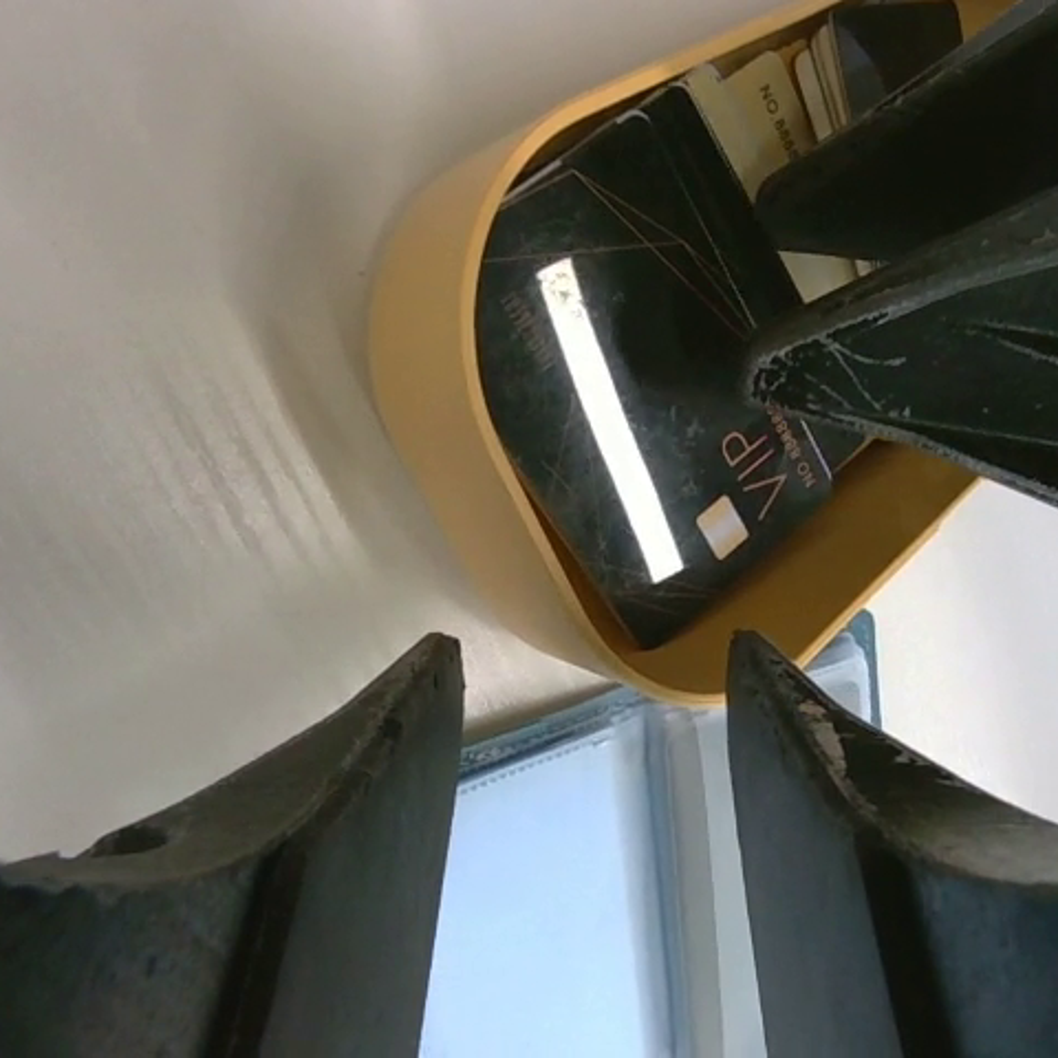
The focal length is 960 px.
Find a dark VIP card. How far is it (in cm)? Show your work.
Location: (631, 281)
Endpoints: (542, 173), (758, 557)
Size in pixels = sqrt((758 - 542)^2 + (557 - 173)^2) = 441 px
Real size: about 8.4 cm
Distance = focal length * real size / size in pixels = 960 * 8.4 / 441 = 18.3 cm
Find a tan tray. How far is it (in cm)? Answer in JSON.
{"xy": [805, 589], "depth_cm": 18.7}
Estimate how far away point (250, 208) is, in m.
0.15
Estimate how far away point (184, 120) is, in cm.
14.4
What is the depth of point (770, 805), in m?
0.10
